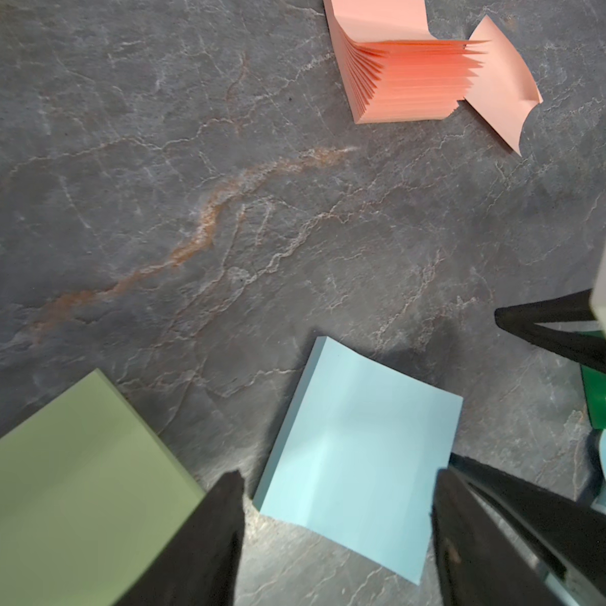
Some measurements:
Question: Robot self-check: advance 0.03 m in gripper direction; still short of the thick light blue paper block? Reply YES or NO.
Answer: YES

Question: Robot self-check: advance 0.03 m in gripper direction; still short of the green page at column 46, row 526? Reply YES or NO.
Answer: NO

Question: Which way should I jog the tool to line it up with the thick light blue paper block, left or right?
Answer: right

Question: Can you confirm the green page at column 46, row 526 lies to the right of the end effector? Reply YES or NO.
Answer: NO

